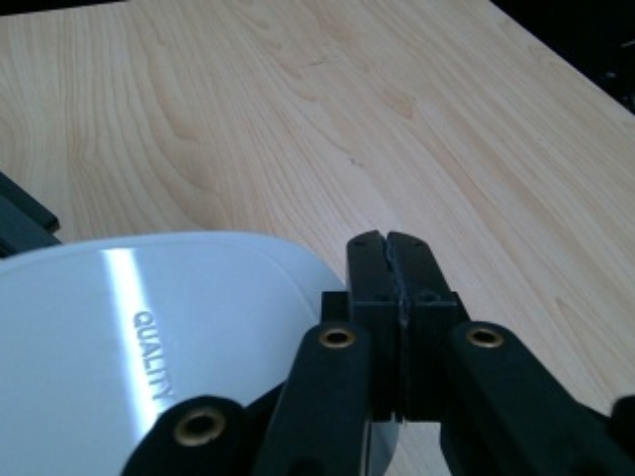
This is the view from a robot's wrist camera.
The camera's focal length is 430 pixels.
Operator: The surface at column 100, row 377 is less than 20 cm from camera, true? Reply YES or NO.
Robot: YES.
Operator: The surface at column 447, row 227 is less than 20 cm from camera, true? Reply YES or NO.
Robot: NO.
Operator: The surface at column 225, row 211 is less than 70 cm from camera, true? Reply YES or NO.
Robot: YES.
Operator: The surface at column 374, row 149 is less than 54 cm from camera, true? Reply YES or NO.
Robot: YES.
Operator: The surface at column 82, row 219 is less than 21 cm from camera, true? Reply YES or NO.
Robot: NO.
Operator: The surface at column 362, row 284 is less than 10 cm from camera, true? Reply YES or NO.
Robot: YES.
